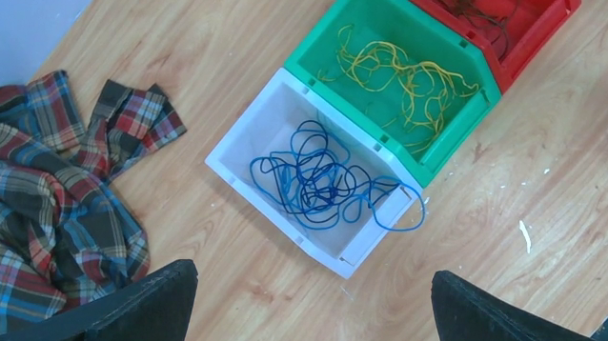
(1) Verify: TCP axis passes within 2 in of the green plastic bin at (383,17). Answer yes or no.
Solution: no
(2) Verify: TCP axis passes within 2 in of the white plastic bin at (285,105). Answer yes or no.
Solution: no
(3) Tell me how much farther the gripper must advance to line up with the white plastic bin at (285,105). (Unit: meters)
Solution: 0.288 m
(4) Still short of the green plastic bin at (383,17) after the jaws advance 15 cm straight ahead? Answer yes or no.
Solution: yes
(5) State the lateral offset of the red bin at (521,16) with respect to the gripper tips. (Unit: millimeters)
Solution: 217 mm right
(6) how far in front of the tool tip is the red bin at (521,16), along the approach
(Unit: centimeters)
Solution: 37.2 cm
